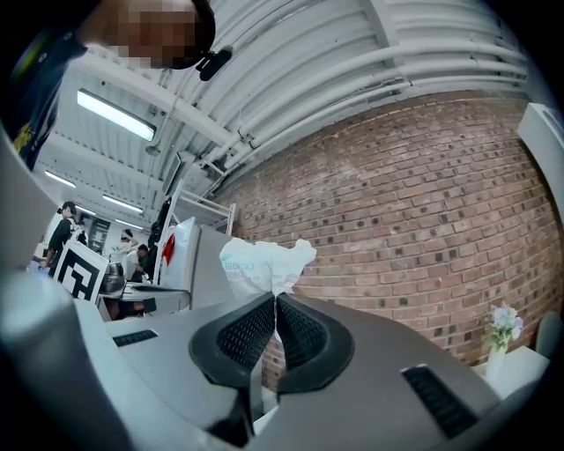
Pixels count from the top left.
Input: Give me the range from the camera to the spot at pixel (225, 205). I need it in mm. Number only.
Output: 1709
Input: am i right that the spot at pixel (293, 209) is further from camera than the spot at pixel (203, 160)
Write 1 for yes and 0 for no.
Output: 0
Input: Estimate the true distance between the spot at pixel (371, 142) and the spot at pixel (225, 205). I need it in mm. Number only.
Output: 1721
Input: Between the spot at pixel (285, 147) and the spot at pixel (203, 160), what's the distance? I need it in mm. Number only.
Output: 1156
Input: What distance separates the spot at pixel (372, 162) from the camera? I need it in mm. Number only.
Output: 707
